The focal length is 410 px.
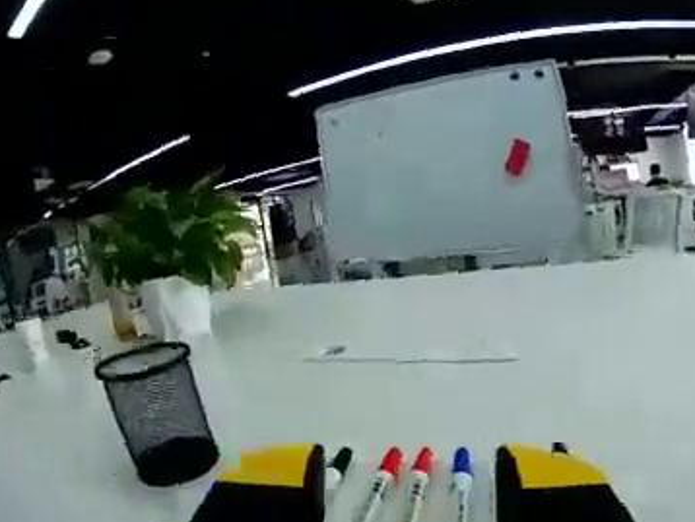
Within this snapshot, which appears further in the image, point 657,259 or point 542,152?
point 542,152

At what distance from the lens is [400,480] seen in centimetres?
25.6

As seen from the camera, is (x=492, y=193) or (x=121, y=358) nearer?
(x=121, y=358)

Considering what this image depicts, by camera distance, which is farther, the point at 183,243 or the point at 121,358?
the point at 183,243

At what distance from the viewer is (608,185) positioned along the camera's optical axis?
2.847 m

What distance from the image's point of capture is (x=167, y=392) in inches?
10.93

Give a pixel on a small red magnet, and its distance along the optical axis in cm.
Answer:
(515,156), 117.2 cm

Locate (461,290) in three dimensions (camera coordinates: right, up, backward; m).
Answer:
(0.238, -0.061, -0.834)

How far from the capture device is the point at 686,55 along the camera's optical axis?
138.13 inches

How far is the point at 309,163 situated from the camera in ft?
18.142

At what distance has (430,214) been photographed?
1.343m

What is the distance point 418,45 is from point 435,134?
2932 mm

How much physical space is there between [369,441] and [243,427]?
0.440ft

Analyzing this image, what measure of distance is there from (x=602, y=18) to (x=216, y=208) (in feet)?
13.607

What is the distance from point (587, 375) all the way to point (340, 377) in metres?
0.278

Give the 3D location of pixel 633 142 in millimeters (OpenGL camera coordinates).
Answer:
(2185, 939, -2501)

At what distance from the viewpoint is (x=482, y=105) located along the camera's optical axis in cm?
120.0

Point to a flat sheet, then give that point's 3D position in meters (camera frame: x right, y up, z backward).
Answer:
(414, 356), at (0.083, -0.120, -0.500)

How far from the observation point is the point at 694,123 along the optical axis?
7.035 ft
